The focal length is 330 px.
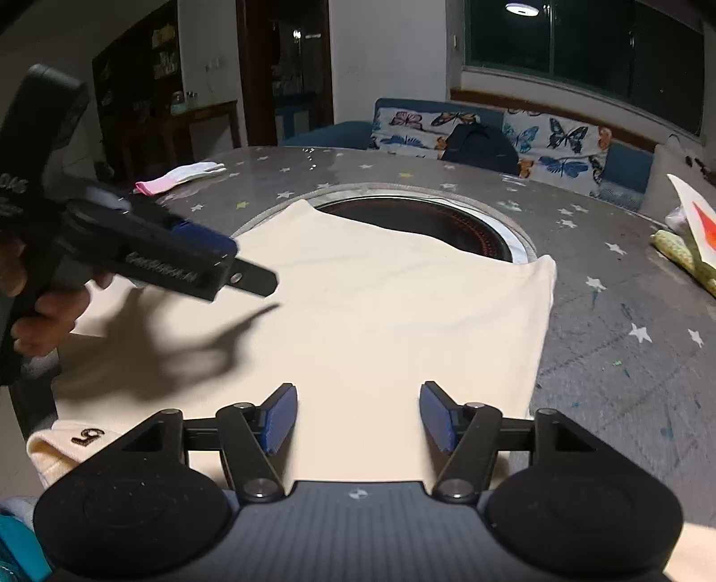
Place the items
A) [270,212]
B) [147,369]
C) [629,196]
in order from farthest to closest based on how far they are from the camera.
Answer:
[629,196]
[270,212]
[147,369]

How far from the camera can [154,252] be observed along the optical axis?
12.5 centimetres

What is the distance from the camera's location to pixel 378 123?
1739 mm

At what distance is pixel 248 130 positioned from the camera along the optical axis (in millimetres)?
2475

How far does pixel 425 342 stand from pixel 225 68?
10.297ft

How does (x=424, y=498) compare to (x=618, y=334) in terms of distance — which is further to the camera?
(x=618, y=334)

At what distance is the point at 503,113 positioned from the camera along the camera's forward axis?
57.54 inches

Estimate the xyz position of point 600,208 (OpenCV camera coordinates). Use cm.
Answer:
(39.5, -16.2, 41.4)

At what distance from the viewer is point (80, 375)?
0.18 meters

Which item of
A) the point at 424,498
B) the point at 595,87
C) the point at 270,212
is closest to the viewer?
the point at 424,498

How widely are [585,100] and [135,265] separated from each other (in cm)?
268.2

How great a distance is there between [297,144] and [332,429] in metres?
1.49

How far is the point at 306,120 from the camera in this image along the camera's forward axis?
3357mm

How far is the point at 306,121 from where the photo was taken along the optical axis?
336.3 cm

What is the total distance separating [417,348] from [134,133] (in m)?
3.09

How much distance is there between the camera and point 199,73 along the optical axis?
2297 millimetres

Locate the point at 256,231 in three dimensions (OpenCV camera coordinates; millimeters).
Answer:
(-106, -82, 336)

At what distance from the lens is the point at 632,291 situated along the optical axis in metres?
0.24

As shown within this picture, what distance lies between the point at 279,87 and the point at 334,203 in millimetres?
3854

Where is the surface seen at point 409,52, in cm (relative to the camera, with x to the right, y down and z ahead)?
(33.2, -160.0, 160.2)

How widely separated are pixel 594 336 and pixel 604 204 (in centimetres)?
39.8

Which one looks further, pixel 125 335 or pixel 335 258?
pixel 335 258

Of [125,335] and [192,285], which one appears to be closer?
[192,285]
